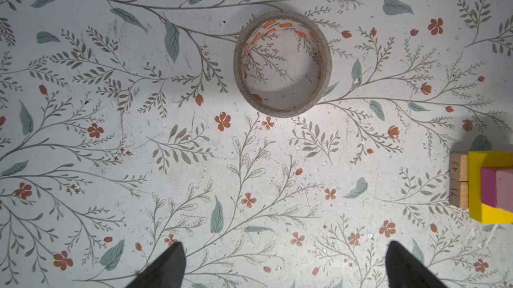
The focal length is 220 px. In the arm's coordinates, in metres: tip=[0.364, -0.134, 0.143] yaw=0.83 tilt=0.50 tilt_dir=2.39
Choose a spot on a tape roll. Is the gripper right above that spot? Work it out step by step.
Tape roll: at (281, 38)
Going straight down, the gripper lands at: (281, 187)
Offset right in the image ≈ 0.001 m
Offset up in the image ≈ 0.140 m
Image right, in the arm's axes = (cos(yaw), sin(yaw)) = (cos(0.83), sin(0.83)) = (0.675, 0.738)
Image up, in the arm's axes = (-sin(yaw), cos(yaw)) = (-0.738, 0.675)
Move = offset right * image right + offset up * image up = 0.001 * (0.675, 0.738) + 0.140 * (-0.738, 0.675) = (-0.103, 0.095) m
New position = tip + move = (0.364, -0.134) + (-0.103, 0.095) = (0.261, -0.039) m
Distance to move = sqrt((-0.103)^2 + 0.095^2) = 0.140 m
Lined up (within 0.02 m)? 0.140 >= 0.02, so no
